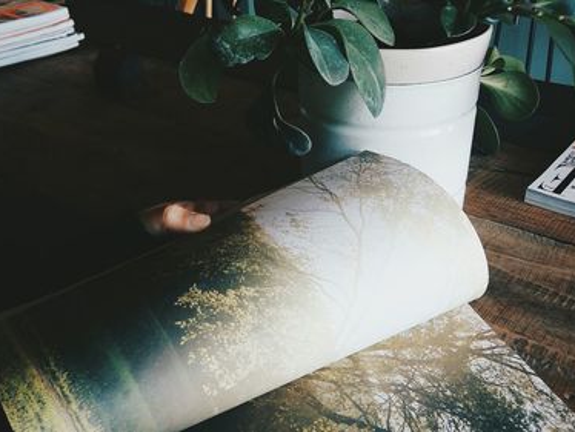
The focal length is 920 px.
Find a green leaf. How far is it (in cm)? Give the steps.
Pixel: (362, 62)
Endpoints: (345, 20), (380, 111)
Size in the image = √((380 - 345)² + (111 - 20)²) = 97 px
True size ≈ 6.6 cm
Depth = focal length · true size / size in the image = 920 · 6.6 / 97 = 62.6 cm
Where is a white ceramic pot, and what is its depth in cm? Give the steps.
Pixel: (405, 114)
Endpoints: (308, 131), (477, 97)
Size in the image = √((477 - 308)² + (131 - 97)²) = 172 px
True size ≈ 12.8 cm
Depth = focal length · true size / size in the image = 920 · 12.8 / 172 = 68.5 cm
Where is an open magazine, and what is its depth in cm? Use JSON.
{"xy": [282, 323], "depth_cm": 58.1}
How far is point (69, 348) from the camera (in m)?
0.550
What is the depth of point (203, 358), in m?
0.561
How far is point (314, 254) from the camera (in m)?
0.608
